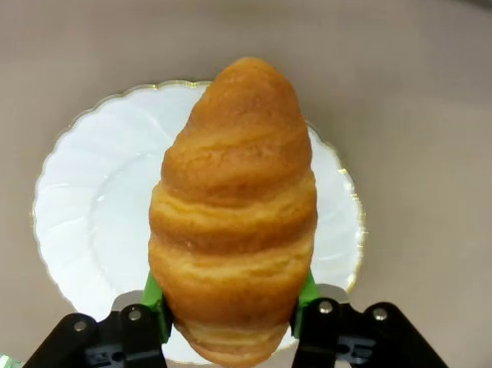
(1) To grasp the croissant, what opening width is needed? Reply in plain English.
Solution: 57 mm wide.
(2) I need to know which of the plate and the croissant is farther from the camera. Reply in plain English.
Solution: Looks like the plate.
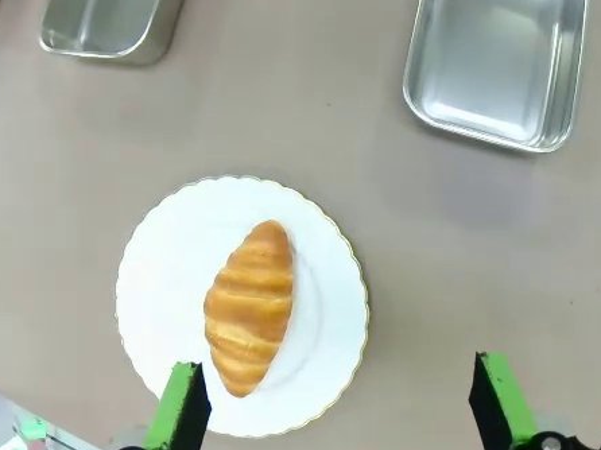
(3) To grasp the bread, what opening width is needed? Reply in plain English.
Solution: 65 mm wide.
